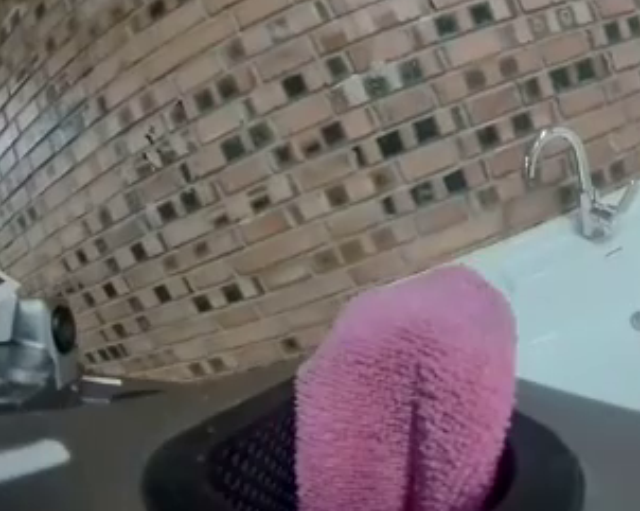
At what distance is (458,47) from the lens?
49.4 centimetres

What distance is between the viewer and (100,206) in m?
0.76

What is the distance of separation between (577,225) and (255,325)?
79.2 centimetres

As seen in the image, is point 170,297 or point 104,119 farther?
point 170,297

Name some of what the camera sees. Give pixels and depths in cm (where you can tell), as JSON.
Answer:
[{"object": "cloth", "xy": [410, 401]}, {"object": "faucet", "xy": [594, 221], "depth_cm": 50.5}]

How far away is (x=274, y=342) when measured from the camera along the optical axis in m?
0.83

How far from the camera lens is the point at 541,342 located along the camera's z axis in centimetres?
45.2

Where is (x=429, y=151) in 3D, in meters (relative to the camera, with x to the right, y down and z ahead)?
(0.215, -0.204, 0.584)

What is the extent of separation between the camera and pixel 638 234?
464 millimetres

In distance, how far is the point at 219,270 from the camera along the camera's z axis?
769mm

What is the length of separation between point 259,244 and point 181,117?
0.33 meters

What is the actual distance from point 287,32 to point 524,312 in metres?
0.70

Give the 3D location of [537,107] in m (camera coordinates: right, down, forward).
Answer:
(0.436, -0.292, 0.509)

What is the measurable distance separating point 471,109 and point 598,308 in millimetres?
442

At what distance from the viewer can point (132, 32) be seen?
58.1 centimetres

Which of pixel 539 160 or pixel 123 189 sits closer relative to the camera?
pixel 539 160

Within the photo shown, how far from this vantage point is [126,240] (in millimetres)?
786
